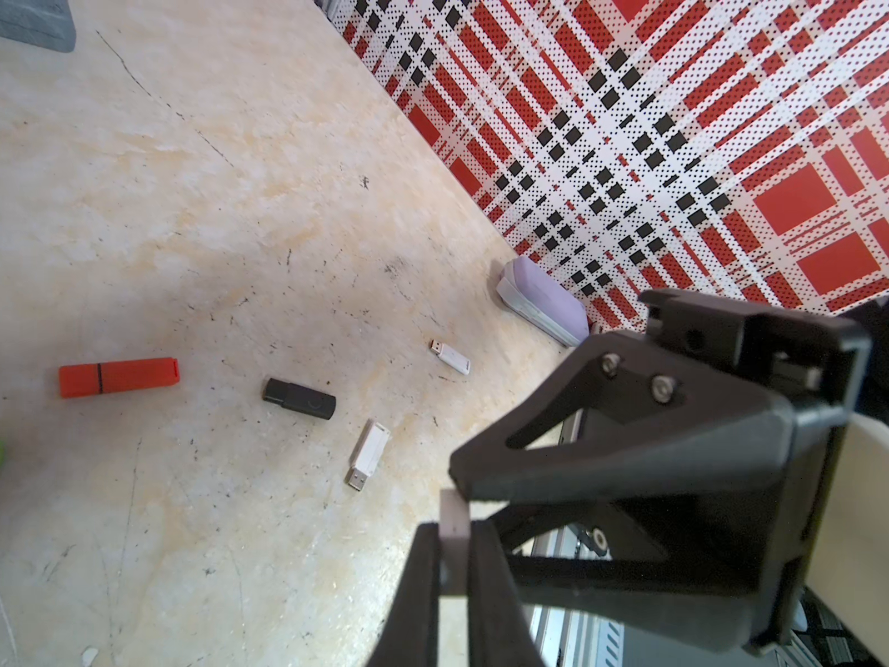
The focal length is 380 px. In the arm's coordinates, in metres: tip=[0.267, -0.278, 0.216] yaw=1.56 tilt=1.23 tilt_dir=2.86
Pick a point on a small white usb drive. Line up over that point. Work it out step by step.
Small white usb drive: pixel (453, 505)
Spot straight below the gripper: (241, 602)
Gap right in the image ≈ -0.002 m
Gap up in the image ≈ 0.007 m
Image right, in the arm's axes = (cos(yaw), sin(yaw)) = (cos(1.56), sin(1.56)) = (0.011, 1.000)
Image up, in the arm's axes = (-sin(yaw), cos(yaw)) = (-1.000, 0.011)
Move = gap right × image right + gap up × image up = -0.002 × (0.011, 1.000) + 0.007 × (-1.000, 0.011) = (-0.007, -0.002) m
New position = tip + move = (0.267, -0.278) + (-0.007, -0.002) = (0.260, -0.280) m
Length of the move = √((-0.007)² + (-0.002)²) = 0.007 m
Lined up to begin with (within 0.02 m)? 0.007 < 0.02, so yes
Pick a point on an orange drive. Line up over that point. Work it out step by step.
Orange drive: pixel (118, 376)
Spot straight below the gripper: (241, 602)
Gap right in the image ≈ -0.107 m
Gap up in the image ≈ 0.102 m
Image right, in the arm's axes = (cos(yaw), sin(yaw)) = (cos(1.56), sin(1.56)) = (0.011, 1.000)
Image up, in the arm's axes = (-sin(yaw), cos(yaw)) = (-1.000, 0.011)
Move = gap right × image right + gap up × image up = -0.107 × (0.011, 1.000) + 0.102 × (-1.000, 0.011) = (-0.103, -0.106) m
New position = tip + move = (0.267, -0.278) + (-0.103, -0.106) = (0.164, -0.384) m
Length of the move = √((-0.103)² + (-0.106)²) = 0.148 m
Lined up to begin with (within 0.02 m)? 0.148 ≥ 0.02, so no
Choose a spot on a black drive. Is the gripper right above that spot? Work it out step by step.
Black drive: pixel (299, 397)
Spot straight below the gripper: (241, 602)
Gap right in the image ≈ -0.001 m
Gap up in the image ≈ 0.123 m
Image right, in the arm's axes = (cos(yaw), sin(yaw)) = (cos(1.56), sin(1.56)) = (0.011, 1.000)
Image up, in the arm's axes = (-sin(yaw), cos(yaw)) = (-1.000, 0.011)
Move = gap right × image right + gap up × image up = -0.001 × (0.011, 1.000) + 0.123 × (-1.000, 0.011) = (-0.123, 0.000) m
New position = tip + move = (0.267, -0.278) + (-0.123, 0.000) = (0.144, -0.278) m
Length of the move = √((-0.123)² + 0.000²) = 0.123 m
Lined up (within 0.02 m)? 0.123 ≥ 0.02, so no
